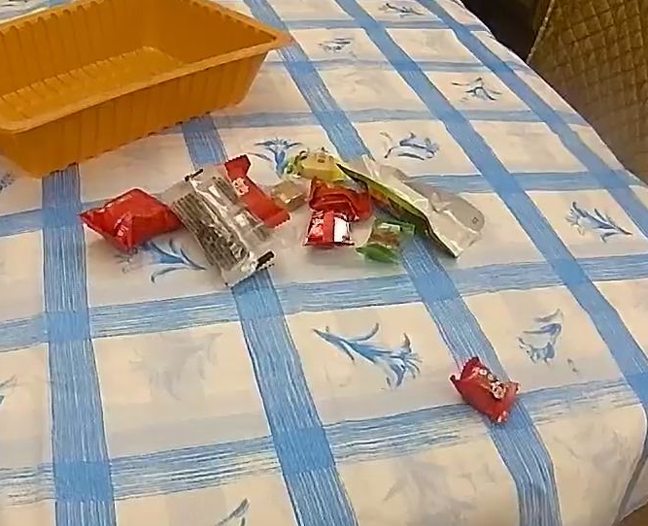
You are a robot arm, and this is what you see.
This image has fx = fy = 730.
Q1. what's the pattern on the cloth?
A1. blue checks with blue flowers

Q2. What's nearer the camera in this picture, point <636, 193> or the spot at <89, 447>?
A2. The spot at <89, 447>.

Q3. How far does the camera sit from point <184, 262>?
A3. 473 mm.

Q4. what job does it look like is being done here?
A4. probably sorting or tidying up snacks

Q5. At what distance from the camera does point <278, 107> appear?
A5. 649 mm.

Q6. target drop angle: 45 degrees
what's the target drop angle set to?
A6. the target drop angle is 45 degrees.

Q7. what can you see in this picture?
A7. orange-yellow plastic tray, assorted wrapped snacks, patterned tablecloth

